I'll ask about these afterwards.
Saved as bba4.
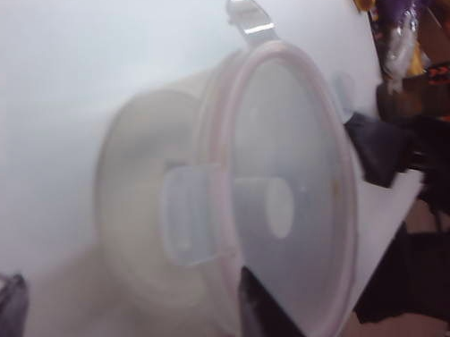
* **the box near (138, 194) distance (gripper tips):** 14 cm.
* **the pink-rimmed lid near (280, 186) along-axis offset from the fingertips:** 11 cm.
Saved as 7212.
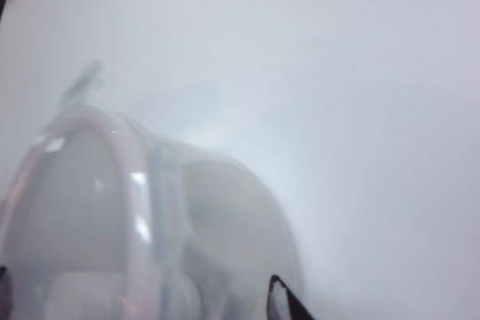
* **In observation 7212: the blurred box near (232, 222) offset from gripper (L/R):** Right by 3 cm.
